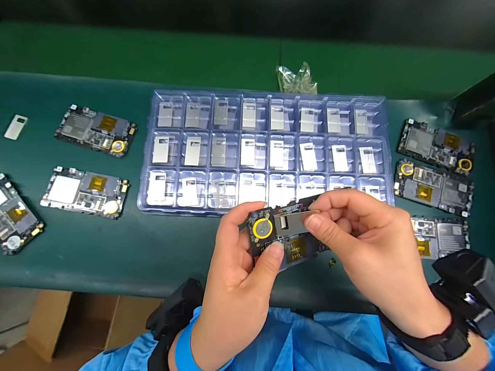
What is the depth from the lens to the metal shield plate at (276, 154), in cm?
33.3
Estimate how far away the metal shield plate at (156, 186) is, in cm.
32.3
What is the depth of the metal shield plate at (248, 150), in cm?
33.4
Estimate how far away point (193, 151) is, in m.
0.328
